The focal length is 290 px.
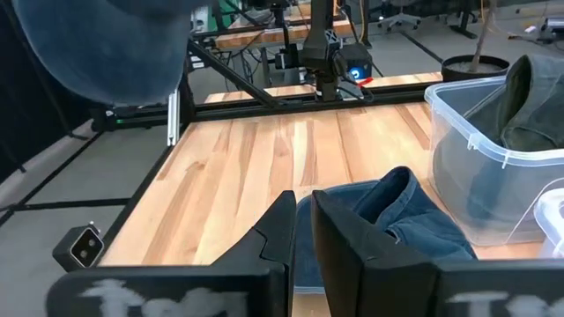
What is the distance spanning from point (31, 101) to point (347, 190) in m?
3.143

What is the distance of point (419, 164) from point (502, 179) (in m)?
0.213

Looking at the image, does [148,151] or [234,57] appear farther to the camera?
[148,151]

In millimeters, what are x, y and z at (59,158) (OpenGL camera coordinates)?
(-1963, -14, -2511)

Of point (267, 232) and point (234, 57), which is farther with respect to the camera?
point (234, 57)

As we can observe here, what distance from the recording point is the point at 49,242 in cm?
167.5

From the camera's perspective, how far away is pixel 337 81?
0.700 m

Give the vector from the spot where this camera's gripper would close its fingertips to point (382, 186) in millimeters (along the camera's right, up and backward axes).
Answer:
(116, -18, -251)

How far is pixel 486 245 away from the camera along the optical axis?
0.351 meters

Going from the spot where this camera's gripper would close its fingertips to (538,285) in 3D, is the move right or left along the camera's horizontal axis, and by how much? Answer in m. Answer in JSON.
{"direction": "right", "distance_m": 0.021}

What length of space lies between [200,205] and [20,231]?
203.4 cm

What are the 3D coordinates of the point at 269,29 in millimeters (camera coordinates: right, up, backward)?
(-69, 740, -1654)

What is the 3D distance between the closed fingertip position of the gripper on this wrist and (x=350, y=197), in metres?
0.276

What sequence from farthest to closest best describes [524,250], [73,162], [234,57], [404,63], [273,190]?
1. [404,63]
2. [73,162]
3. [234,57]
4. [273,190]
5. [524,250]

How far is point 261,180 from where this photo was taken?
1.682 ft

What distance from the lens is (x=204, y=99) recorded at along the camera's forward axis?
84.8 cm

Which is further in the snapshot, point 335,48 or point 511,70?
point 335,48

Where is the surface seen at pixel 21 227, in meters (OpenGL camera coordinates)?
(-1.663, -0.450, -1.818)

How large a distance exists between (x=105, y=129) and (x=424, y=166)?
0.781 m

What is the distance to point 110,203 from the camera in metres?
1.913

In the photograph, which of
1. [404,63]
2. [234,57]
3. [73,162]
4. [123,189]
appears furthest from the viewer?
[404,63]

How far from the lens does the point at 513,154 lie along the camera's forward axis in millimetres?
260

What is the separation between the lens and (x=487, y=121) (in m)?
0.395

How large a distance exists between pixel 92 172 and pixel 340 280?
2673mm

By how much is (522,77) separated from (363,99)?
1.154 ft

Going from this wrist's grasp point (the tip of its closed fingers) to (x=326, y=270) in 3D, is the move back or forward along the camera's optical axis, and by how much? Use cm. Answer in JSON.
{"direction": "back", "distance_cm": 2.2}

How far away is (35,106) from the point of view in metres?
2.512
